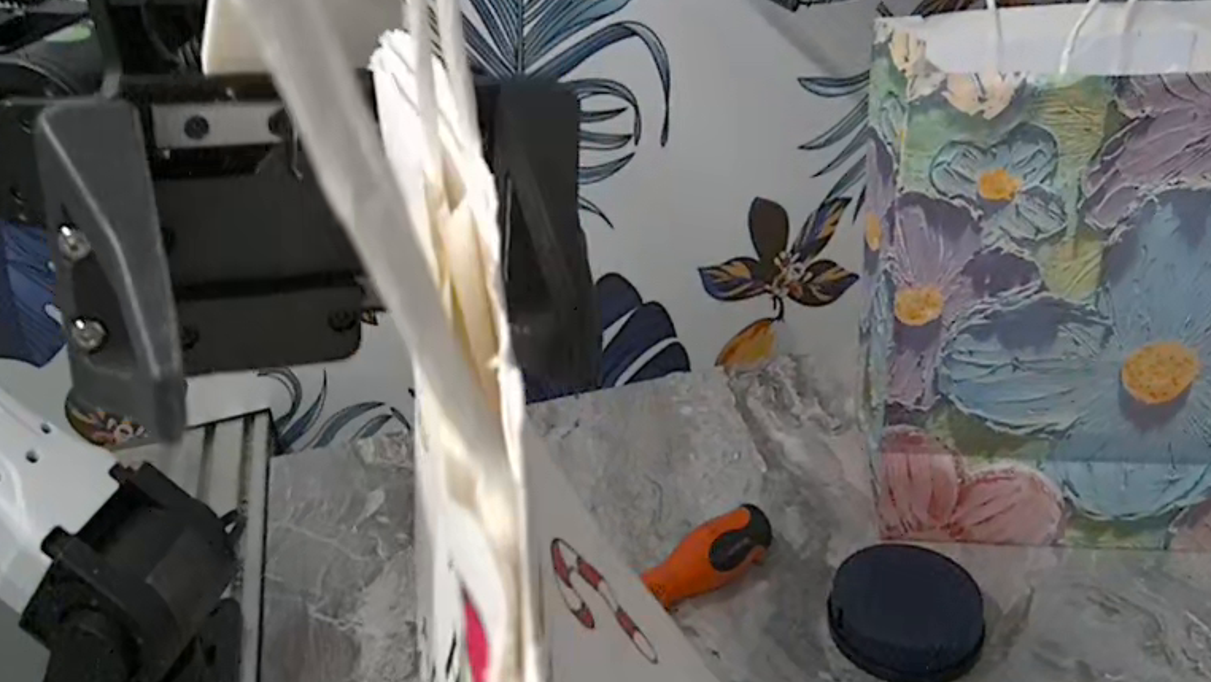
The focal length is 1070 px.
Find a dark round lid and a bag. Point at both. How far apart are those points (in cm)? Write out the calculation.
Dark round lid: pixel (911, 630), depth: about 56.7 cm
Bag: pixel (1122, 159), depth: about 52.7 cm
Difference in the image plane: about 24.5 cm
Depth difference = 56.7 - 52.7 = 4.0 cm
Distance = sqrt(difference in the image plane^2 + depth difference^2) = sqrt(24.5^2 + 4.0^2) = 24.8 cm
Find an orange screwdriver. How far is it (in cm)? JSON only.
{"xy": [720, 550], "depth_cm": 62.5}
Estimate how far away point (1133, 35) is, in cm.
55.0
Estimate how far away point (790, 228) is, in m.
0.869
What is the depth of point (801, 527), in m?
0.676
